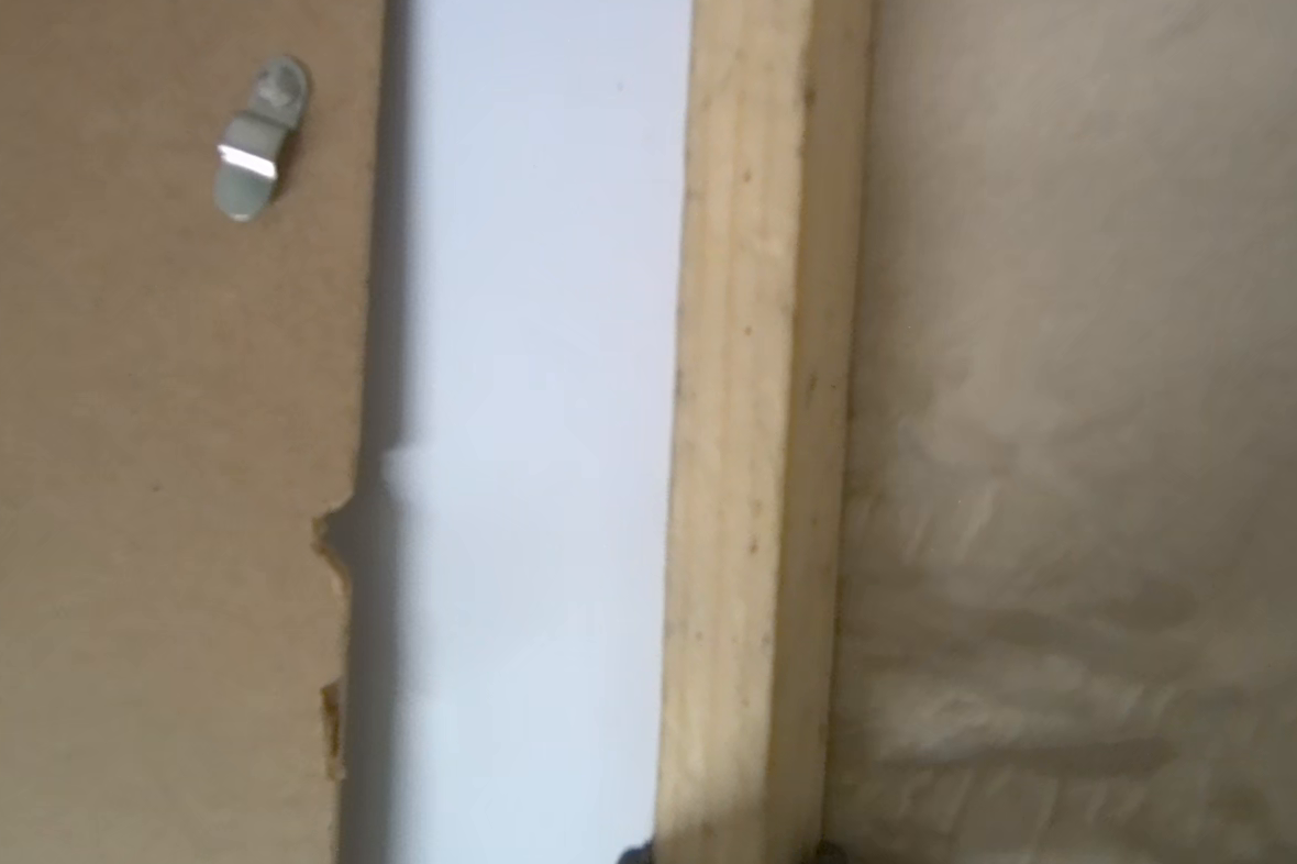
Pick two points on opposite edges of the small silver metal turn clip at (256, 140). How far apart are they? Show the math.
Real span ≈ 2.7 cm
Edges: (229, 216), (288, 56)
Span in pixels = √((288 - 229)² + (216 - 56)²) = 171 px
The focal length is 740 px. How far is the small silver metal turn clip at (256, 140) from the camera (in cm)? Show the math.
Distance = focal length · real span / span in pixels = 740 · 2.7 / 171 = 11.7 cm
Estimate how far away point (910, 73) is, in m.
0.089
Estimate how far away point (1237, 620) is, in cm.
7.4
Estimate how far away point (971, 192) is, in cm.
8.6
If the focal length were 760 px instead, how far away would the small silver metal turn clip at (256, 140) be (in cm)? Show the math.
Distance = focal length · real span / span in pixels = 760 · 2.7 / 171 = 12.0 cm
